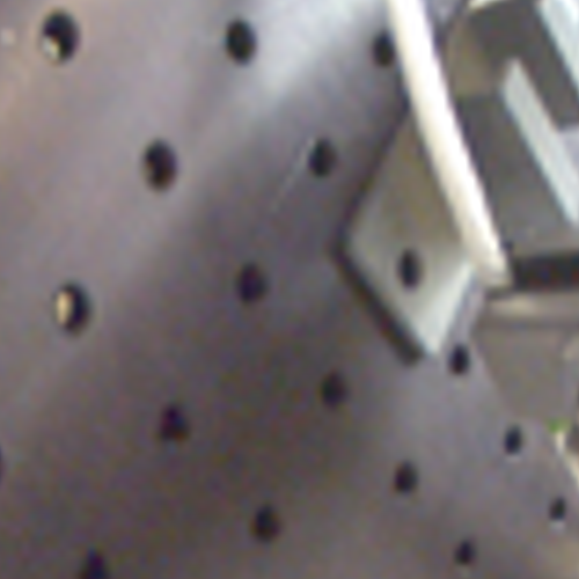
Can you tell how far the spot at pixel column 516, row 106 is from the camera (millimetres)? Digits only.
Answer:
144
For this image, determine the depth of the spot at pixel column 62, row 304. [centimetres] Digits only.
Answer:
13.6
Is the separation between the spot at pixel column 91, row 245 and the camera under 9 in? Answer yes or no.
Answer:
yes
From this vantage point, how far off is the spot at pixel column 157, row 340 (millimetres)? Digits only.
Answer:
135
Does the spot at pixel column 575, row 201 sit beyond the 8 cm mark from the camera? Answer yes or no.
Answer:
yes
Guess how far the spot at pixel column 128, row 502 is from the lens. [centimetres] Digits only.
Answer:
13.3
